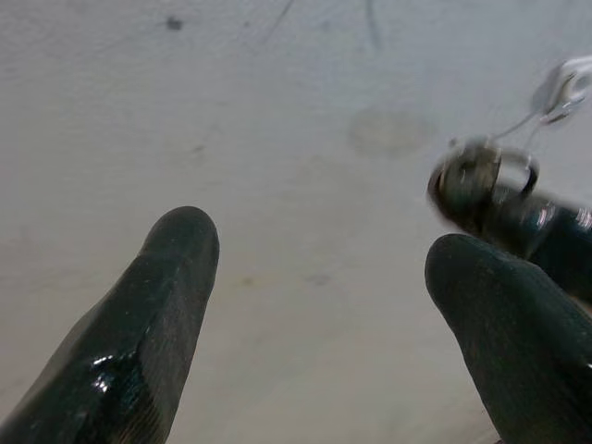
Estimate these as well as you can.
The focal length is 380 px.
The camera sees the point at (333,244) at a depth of 15.3 inches.
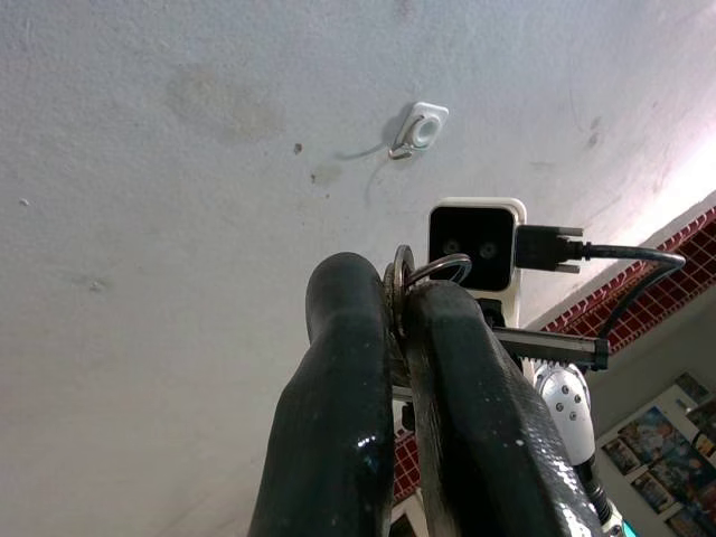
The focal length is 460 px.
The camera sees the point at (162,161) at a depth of 12.1 inches.
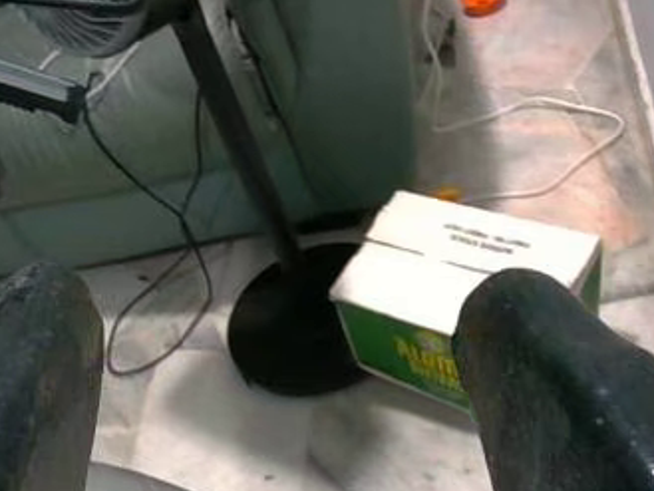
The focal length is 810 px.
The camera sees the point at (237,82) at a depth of 38.4 inches.
